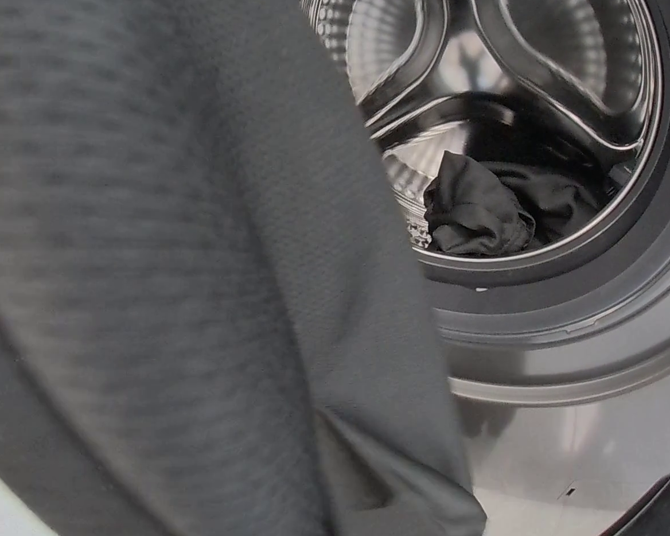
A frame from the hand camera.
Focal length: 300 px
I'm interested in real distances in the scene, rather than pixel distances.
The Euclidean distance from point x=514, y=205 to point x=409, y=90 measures 9in.
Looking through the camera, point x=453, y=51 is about 13in away.
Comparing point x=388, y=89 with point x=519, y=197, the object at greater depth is point x=388, y=89.
